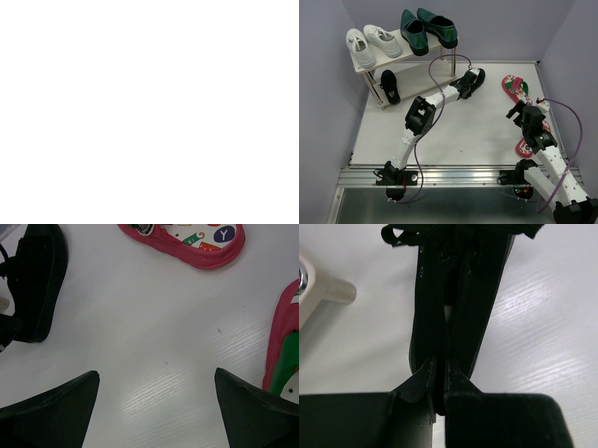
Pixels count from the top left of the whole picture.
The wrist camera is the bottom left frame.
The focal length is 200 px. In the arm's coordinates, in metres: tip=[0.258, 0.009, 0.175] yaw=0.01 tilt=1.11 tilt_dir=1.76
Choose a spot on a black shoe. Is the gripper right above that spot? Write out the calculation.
Black shoe: at (39, 280)
Going straight down, the gripper lands at: (196, 381)
Error right in the picture ~ -0.264 m
Error up in the picture ~ 0.183 m
Picture right, in the arm's axes = (cos(yaw), sin(yaw)) = (cos(0.01), sin(0.01)) = (1.000, 0.010)
Picture up, in the arm's axes = (-sin(yaw), cos(yaw)) = (-0.010, 1.000)
Move = error right * picture right + error up * picture up = -0.264 * (1.000, 0.010) + 0.183 * (-0.010, 1.000) = (-0.266, 0.180) m
Target = tip + move = (0.258, 0.009) + (-0.266, 0.180) = (-0.008, 0.189) m
Length of the move = sqrt((-0.266)**2 + 0.180**2) = 0.321 m
Lined up (within 0.02 m)? 0.321 >= 0.02, so no
